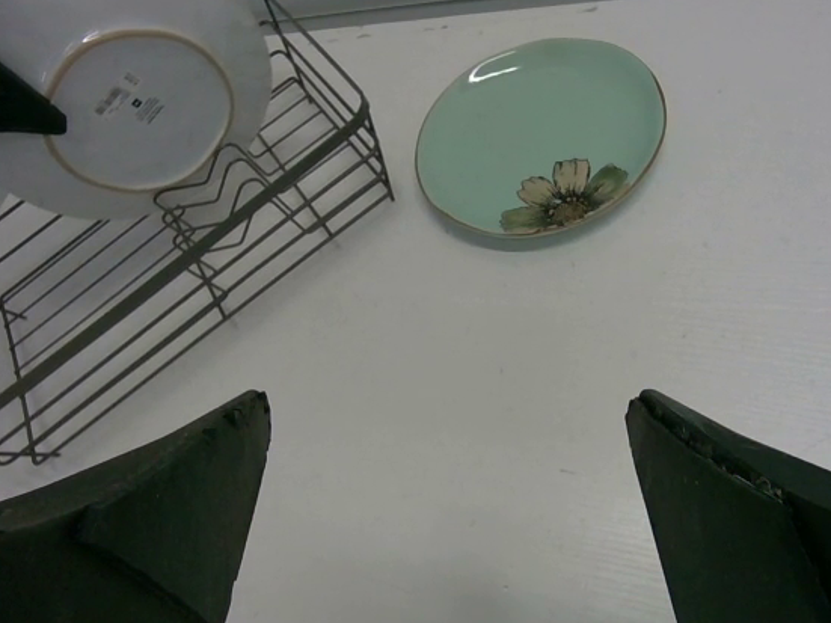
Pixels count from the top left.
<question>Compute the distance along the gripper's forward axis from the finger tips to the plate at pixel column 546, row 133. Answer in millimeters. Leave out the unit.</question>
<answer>340</answer>
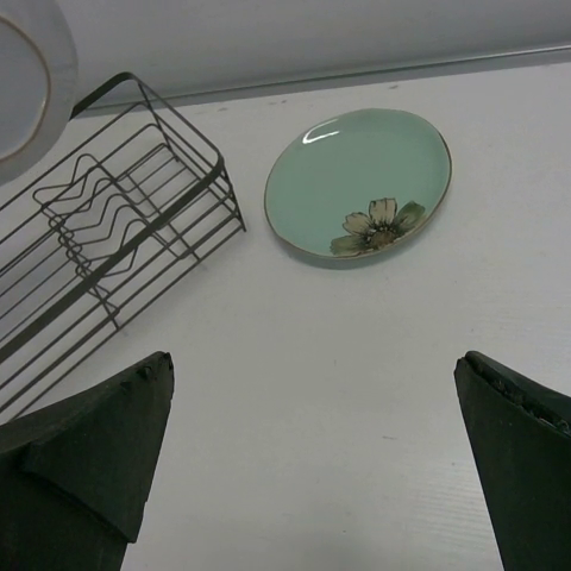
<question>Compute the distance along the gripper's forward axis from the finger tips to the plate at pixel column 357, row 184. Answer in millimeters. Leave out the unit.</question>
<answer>328</answer>
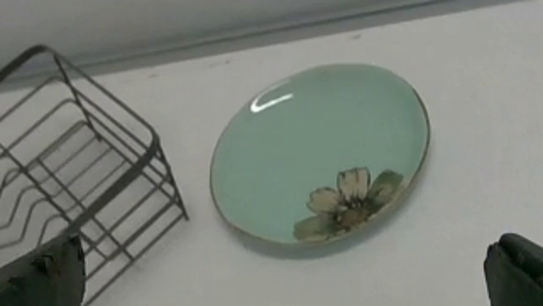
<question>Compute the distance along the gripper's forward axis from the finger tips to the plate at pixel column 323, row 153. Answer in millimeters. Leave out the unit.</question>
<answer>301</answer>
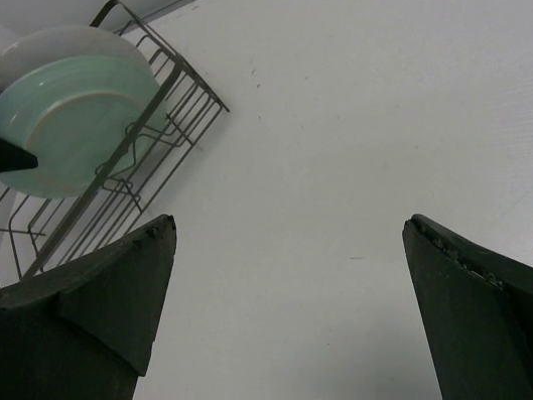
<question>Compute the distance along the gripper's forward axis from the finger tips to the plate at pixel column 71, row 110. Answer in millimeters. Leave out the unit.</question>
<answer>231</answer>
